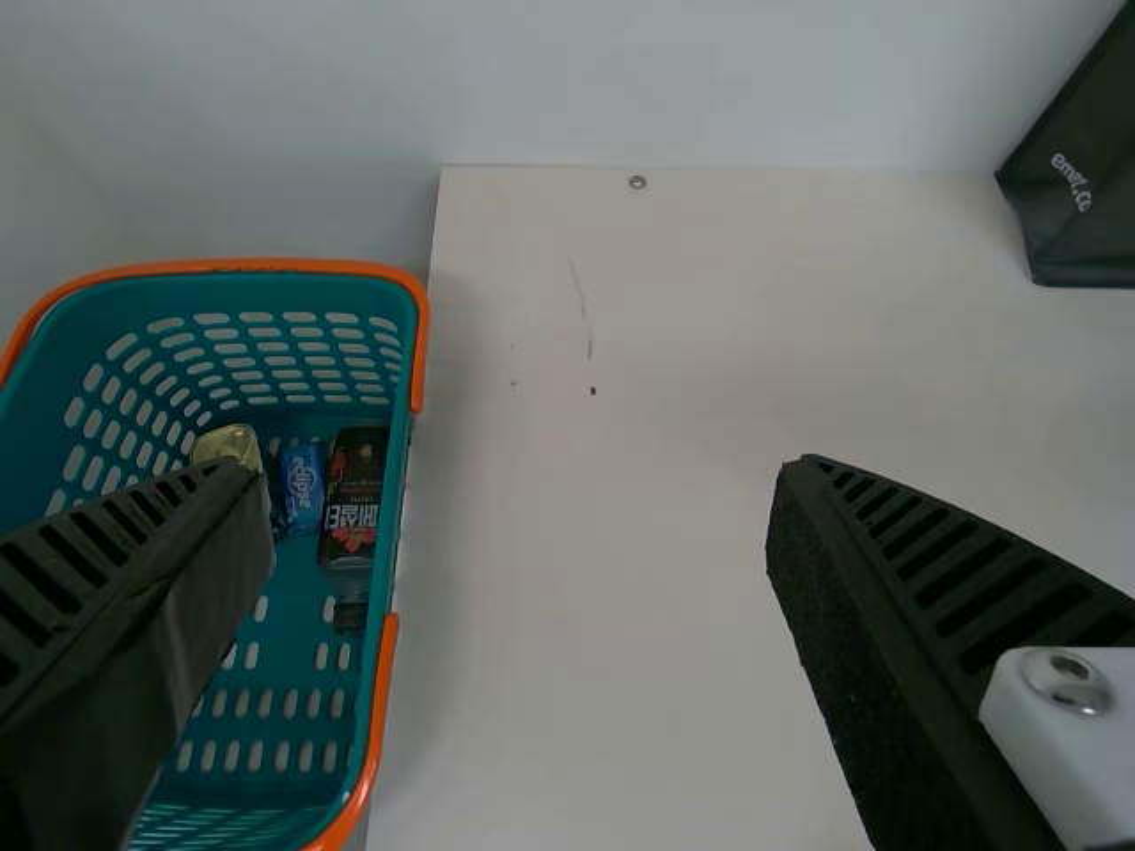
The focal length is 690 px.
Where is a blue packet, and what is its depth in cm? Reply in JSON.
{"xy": [302, 461], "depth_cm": 59.8}
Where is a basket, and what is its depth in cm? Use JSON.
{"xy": [139, 362], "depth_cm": 53.2}
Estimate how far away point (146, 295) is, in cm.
49.9
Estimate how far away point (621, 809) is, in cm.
38.3
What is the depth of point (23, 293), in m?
0.570
